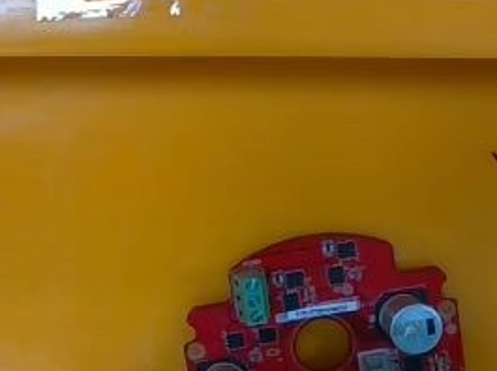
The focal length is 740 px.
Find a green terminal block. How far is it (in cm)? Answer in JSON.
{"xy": [250, 291], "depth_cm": 23.5}
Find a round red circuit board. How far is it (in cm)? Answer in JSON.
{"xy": [246, 370], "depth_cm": 24.6}
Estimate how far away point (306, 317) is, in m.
0.244
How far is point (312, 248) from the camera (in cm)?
24.1
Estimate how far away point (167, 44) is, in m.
0.162
